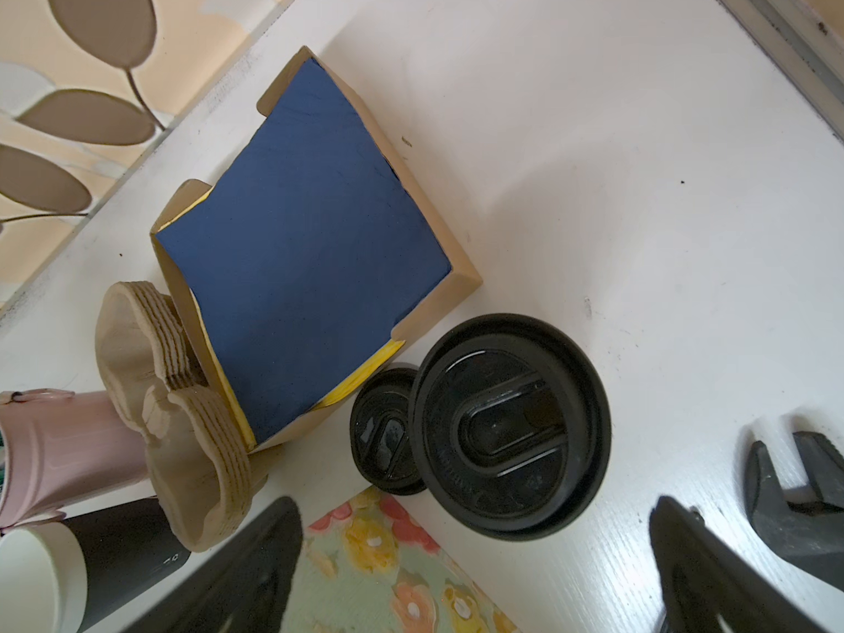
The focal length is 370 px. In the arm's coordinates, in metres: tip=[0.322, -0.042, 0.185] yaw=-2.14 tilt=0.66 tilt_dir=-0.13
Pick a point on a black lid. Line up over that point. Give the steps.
Black lid: pixel (508, 399)
Going straight down, the gripper lands at: (513, 461)
Offset right in the picture ≈ -0.002 m
Offset up in the picture ≈ 0.021 m
Picture right, in the arm's axes = (cos(yaw), sin(yaw)) = (cos(-2.14), sin(-2.14)) = (-0.539, -0.842)
Picture up, in the arm's axes = (-sin(yaw), cos(yaw)) = (0.842, -0.539)
Move = offset right · picture right + offset up · picture up = -0.002 · (-0.539, -0.842) + 0.021 · (0.842, -0.539) = (0.019, -0.010) m
New position = tip + move = (0.322, -0.042) + (0.019, -0.010) = (0.341, -0.052) m
Length of the move = √(0.019² + (-0.010)²) = 0.021 m
Lined up to begin with (within 0.02 m)? 0.021 ≥ 0.02, so no
